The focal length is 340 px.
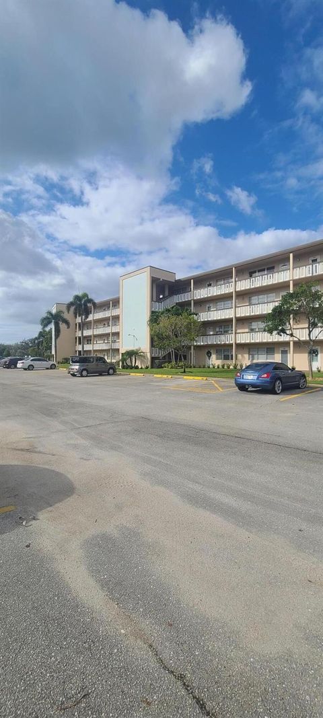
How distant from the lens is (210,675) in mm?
1873

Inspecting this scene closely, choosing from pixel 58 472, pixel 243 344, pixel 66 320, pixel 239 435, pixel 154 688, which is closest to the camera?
pixel 154 688

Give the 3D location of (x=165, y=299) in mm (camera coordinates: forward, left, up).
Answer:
(39438, -510, 6989)

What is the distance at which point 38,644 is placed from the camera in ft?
6.84

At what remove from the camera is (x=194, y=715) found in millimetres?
1657

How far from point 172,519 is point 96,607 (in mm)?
1363

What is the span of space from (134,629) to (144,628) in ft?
0.20

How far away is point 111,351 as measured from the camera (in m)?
50.6

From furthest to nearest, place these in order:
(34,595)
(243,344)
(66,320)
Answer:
(66,320) → (243,344) → (34,595)

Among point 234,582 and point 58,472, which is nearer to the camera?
point 234,582

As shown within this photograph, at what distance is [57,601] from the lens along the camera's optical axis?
96.2 inches

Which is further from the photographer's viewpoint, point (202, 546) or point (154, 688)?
point (202, 546)

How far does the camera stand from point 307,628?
7.23 feet

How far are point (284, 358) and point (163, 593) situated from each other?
30241 mm

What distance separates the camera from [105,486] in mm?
4570

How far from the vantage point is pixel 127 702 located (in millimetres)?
1729

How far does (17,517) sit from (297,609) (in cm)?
289

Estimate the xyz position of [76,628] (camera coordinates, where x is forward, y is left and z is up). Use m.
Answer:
(2.21, 0.56, -1.76)

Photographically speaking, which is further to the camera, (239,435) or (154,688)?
(239,435)

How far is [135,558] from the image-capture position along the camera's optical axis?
9.64ft

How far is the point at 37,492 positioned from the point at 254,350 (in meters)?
30.4

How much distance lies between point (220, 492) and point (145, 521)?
1.20m

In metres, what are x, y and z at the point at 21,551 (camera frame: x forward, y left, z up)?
(3.08, 1.27, -1.76)
